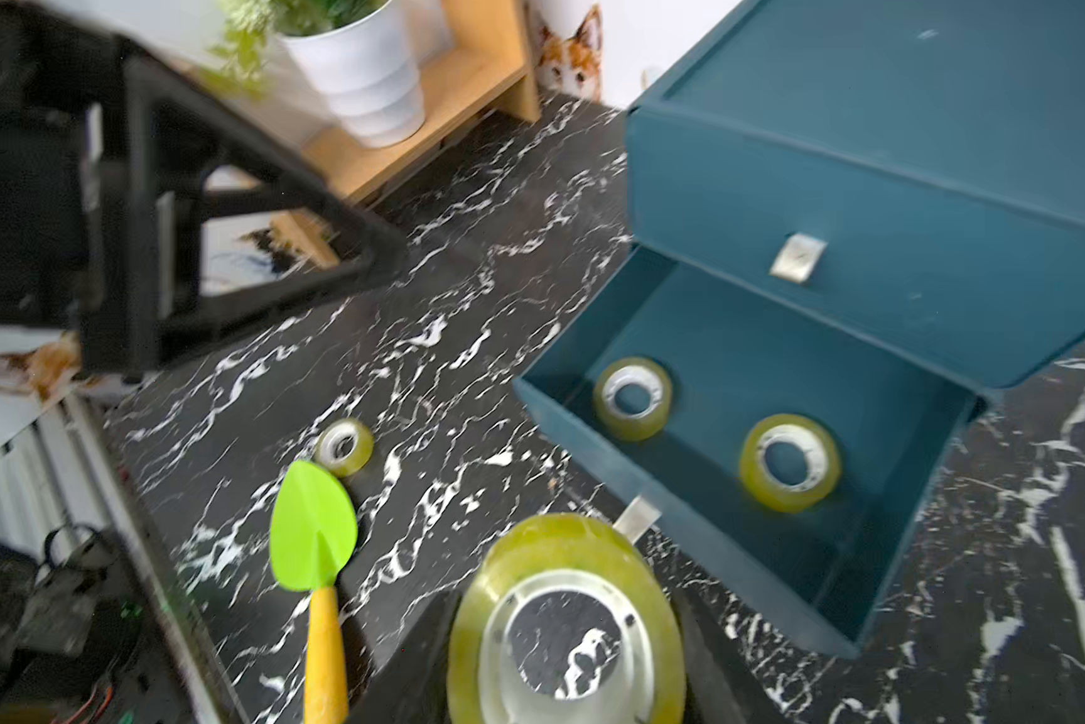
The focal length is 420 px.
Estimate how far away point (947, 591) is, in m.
0.267
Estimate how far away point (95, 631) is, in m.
0.317
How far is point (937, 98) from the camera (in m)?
0.166
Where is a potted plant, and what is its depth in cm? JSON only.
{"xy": [341, 29], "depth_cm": 40.2}
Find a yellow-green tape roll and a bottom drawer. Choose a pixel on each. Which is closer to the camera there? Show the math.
Yellow-green tape roll: pixel (785, 427), depth ≈ 24.1 cm
Bottom drawer: pixel (751, 359), depth ≈ 27.8 cm
Comparison: 24.1 < 27.8
Closer to the camera: yellow-green tape roll
